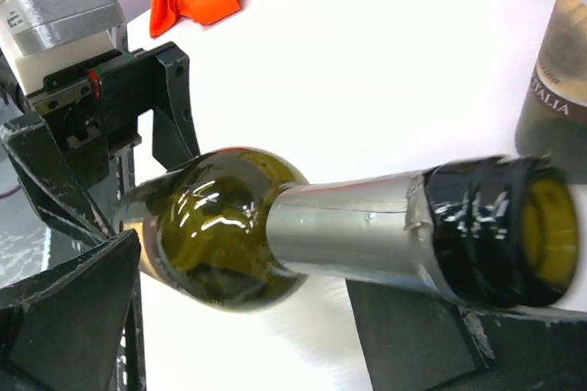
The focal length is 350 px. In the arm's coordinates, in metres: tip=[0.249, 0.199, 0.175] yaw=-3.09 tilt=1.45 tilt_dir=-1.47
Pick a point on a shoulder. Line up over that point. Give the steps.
Shoulder: at (225, 221)
Spot straight below the gripper: (239, 236)
Error right in the image ≈ 0.005 m (as if seen from straight overhead; perspective puts the point's pixel left of the landing spot)
Error up in the image ≈ -0.004 m
Image right, in the arm's axes = (cos(yaw), sin(yaw)) = (cos(-3.09), sin(-3.09)) = (-0.999, -0.052)
Image up, in the arm's axes = (-sin(yaw), cos(yaw)) = (0.052, -0.999)
Move = error right × image right + error up × image up = 0.005 × (-0.999, -0.052) + (-0.004) × (0.052, -0.999) = (-0.005, 0.004) m
New position = tip + move = (0.249, 0.199) + (-0.005, 0.004) = (0.244, 0.203) m
Length of the move = √((-0.005)² + 0.004²) = 0.006 m
Already lined up (within 0.02 m)? 0.006 < 0.02, so yes
